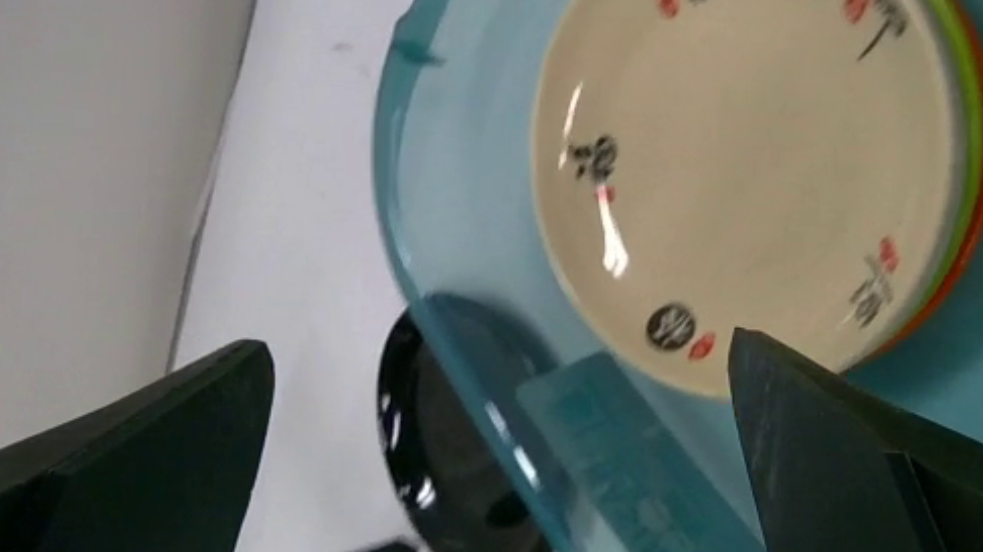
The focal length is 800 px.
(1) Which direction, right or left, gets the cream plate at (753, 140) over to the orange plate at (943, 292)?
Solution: right
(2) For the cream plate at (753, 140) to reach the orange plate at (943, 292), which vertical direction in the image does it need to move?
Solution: down
